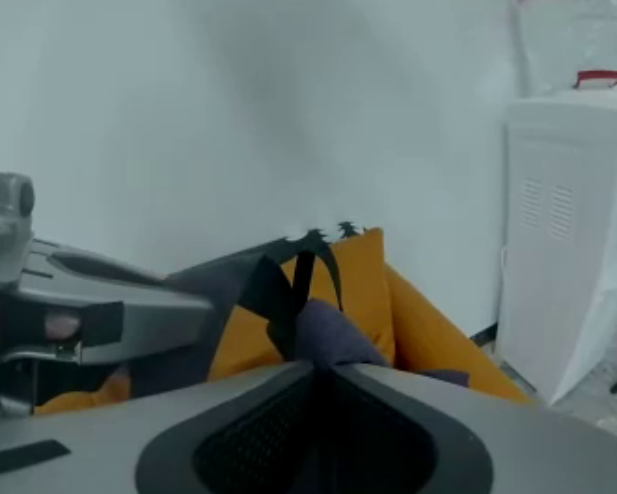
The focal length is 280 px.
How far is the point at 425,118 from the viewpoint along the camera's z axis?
524 millimetres

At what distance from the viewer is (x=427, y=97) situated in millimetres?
507

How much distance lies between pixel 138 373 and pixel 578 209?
27.90 inches

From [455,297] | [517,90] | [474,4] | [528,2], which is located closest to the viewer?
[528,2]

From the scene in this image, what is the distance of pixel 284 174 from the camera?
524 mm

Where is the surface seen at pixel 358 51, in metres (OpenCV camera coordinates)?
(0.093, -0.371, 0.450)

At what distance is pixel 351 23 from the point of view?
1.395 ft

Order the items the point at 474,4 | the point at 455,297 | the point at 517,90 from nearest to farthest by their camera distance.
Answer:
1. the point at 474,4
2. the point at 517,90
3. the point at 455,297

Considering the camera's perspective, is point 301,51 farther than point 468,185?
No

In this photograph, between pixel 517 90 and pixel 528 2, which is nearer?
pixel 528 2

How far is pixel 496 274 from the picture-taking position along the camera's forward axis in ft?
2.41

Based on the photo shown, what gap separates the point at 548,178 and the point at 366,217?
0.41m

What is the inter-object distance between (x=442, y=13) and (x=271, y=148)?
472mm

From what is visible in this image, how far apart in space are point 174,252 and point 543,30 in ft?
2.91

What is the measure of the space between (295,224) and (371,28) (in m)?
0.42

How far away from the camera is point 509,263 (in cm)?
67.3

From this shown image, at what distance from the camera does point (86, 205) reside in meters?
0.47

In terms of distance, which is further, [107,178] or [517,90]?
[517,90]

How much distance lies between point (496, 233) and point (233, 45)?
2.545 ft

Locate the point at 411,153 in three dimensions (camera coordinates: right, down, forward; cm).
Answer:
(21.8, -19.7, 55.0)

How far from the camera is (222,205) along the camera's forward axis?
0.53 m

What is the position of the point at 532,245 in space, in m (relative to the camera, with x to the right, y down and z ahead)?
(0.551, 0.007, 0.575)

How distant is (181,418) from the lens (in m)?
0.07
